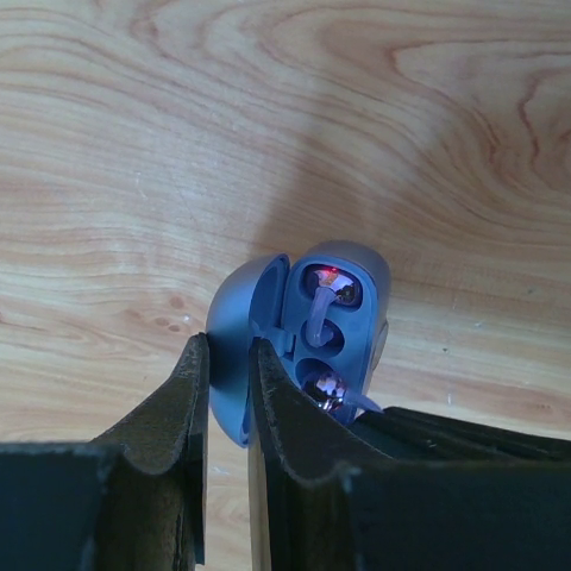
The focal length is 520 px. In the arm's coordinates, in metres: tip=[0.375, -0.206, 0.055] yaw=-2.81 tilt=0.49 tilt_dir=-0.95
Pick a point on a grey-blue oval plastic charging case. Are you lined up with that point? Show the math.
Grey-blue oval plastic charging case: at (259, 306)
Spot straight below the gripper: (249, 291)
Error right in the picture ≈ 0.008 m
Error up in the picture ≈ 0.016 m, ignoring height (the point only appears below the landing spot because of the viewpoint)
Picture right, in the arm's axes = (cos(yaw), sin(yaw)) = (cos(-2.81), sin(-2.81)) = (-0.946, -0.326)
Picture up, in the arm's axes = (-sin(yaw), cos(yaw)) = (0.326, -0.946)
Move = error right × picture right + error up × picture up = 0.008 × (-0.946, -0.326) + 0.016 × (0.326, -0.946) = (-0.002, -0.018) m
New position = tip + move = (0.375, -0.206) + (-0.002, -0.018) = (0.373, -0.224) m
Distance to move = √((-0.002)² + (-0.018)²) = 0.018 m
Lined up (within 0.02 m)? 0.018 < 0.02, so yes
